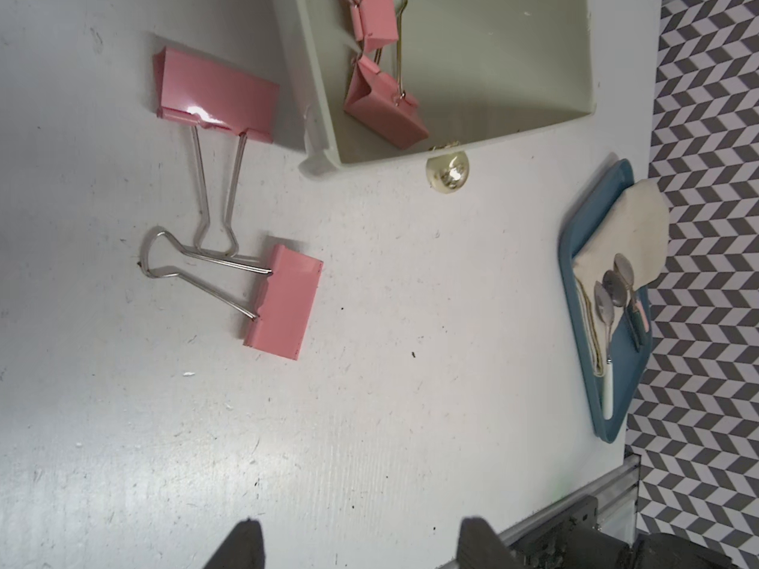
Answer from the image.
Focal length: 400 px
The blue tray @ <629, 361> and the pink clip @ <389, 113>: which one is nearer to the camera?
Between the blue tray @ <629, 361> and the pink clip @ <389, 113>, the one more in the foreground is the pink clip.
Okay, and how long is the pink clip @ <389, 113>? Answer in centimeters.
Lengthwise, the pink clip @ <389, 113> comes in at around 5.1 cm.
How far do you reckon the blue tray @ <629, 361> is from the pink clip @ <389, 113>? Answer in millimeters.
distance from the blue tray @ <629, 361> to the pink clip @ <389, 113> is roughly 554 mm
